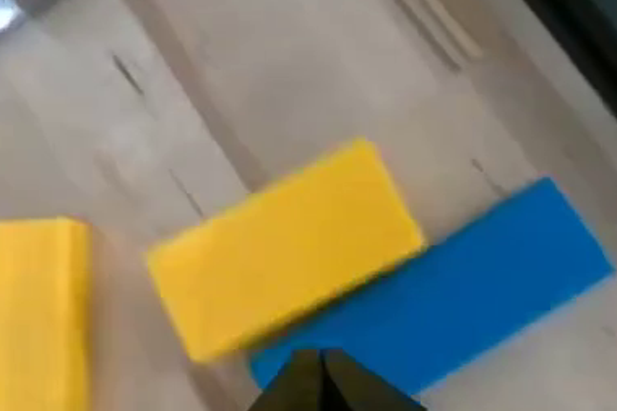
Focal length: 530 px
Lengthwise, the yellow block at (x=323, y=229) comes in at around 6 centimeters.
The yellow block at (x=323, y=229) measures 3 centimeters across.
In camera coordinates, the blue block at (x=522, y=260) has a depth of 13 centimeters.
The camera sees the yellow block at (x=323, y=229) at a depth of 12 centimeters.
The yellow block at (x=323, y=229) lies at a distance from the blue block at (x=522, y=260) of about 5 centimeters.
